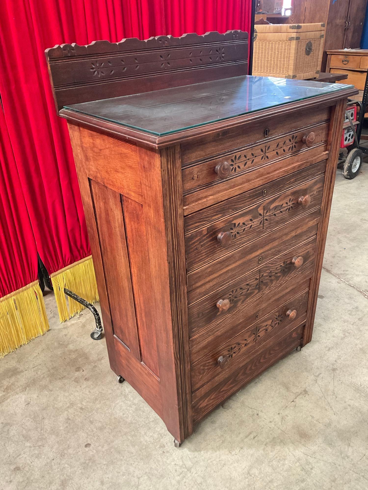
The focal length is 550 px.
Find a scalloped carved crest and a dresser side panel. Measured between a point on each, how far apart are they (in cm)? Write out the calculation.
Scalloped carved crest: pixel (143, 64), depth ≈ 202.7 cm
Dresser side panel: pixel (130, 259), depth ≈ 194.5 cm
Gap in the image plane ≈ 72.4 cm
Depth gap = 202.7 − 194.5 = 8.2 cm
Distance = √(gap in the image plane² + depth gap²) = √(72.4² + 8.2²) = 72.9 cm
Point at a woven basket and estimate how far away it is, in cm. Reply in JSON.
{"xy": [288, 50], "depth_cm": 334.9}
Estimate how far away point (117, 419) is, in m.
2.235
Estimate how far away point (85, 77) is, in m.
1.903
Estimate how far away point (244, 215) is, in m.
1.897
